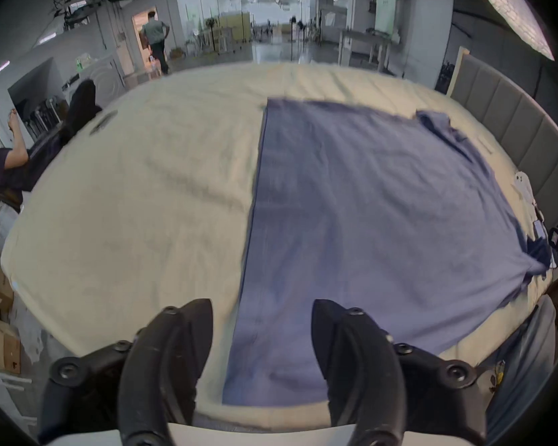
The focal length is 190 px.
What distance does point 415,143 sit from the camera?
1.088 ft

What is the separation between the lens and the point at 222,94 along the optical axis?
435mm

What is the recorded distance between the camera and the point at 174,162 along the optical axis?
0.909ft

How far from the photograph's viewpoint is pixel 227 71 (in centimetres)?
60.7

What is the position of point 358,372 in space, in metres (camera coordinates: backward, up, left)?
(-0.053, -0.055, -0.031)

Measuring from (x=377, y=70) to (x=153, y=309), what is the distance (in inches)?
162.30

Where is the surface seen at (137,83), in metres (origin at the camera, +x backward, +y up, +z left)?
(-2.878, 3.375, 3.304)

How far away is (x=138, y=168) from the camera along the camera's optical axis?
0.28 m

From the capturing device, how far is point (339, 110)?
0.38m

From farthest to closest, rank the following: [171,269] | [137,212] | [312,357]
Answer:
1. [137,212]
2. [171,269]
3. [312,357]

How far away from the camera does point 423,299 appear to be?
16.7 centimetres

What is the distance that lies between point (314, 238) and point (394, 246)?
0.327 ft

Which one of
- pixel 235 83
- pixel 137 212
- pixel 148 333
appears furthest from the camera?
pixel 235 83

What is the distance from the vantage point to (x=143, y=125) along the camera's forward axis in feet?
1.21

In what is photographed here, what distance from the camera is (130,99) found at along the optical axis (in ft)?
1.84

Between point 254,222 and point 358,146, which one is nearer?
point 254,222

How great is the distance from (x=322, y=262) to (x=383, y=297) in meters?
0.08

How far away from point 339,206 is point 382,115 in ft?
1.15

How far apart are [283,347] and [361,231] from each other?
15.1 centimetres

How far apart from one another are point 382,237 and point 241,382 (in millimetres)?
213

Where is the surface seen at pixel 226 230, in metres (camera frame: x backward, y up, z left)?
(-0.211, -0.009, 0.059)

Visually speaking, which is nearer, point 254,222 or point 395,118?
point 254,222

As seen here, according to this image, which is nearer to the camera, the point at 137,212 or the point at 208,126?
the point at 137,212
